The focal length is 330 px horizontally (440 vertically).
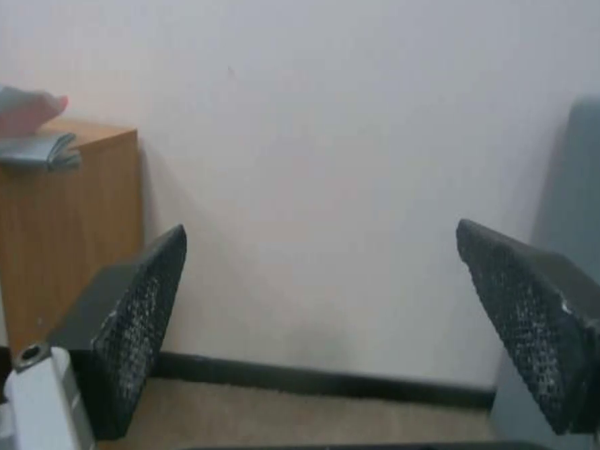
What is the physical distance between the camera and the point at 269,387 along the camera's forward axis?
0.785 m

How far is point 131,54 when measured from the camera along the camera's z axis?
611 millimetres

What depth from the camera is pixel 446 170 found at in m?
0.665

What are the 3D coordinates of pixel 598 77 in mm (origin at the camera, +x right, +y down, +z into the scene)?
(563, -209, 623)

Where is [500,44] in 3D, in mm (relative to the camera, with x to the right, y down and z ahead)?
(371, -251, 609)

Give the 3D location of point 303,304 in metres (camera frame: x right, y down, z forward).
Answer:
(0.006, 0.133, 0.727)

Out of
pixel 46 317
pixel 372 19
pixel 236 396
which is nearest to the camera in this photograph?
pixel 46 317

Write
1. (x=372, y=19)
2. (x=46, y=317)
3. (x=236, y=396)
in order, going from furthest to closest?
(x=236, y=396)
(x=372, y=19)
(x=46, y=317)

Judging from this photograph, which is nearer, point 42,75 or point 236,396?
point 42,75

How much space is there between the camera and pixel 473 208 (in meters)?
0.685

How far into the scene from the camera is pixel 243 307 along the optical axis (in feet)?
2.385

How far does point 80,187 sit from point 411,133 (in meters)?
0.579

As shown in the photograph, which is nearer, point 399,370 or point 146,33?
point 146,33

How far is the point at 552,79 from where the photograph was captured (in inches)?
24.60

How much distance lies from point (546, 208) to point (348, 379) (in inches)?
19.88

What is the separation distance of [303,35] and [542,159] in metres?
0.510

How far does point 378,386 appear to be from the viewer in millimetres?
800

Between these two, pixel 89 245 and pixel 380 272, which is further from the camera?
pixel 380 272

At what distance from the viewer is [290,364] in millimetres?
772

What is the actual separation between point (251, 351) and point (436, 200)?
18.79 inches

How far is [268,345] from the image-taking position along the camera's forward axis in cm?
75.0

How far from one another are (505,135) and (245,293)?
58.5 cm

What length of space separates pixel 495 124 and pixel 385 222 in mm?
254
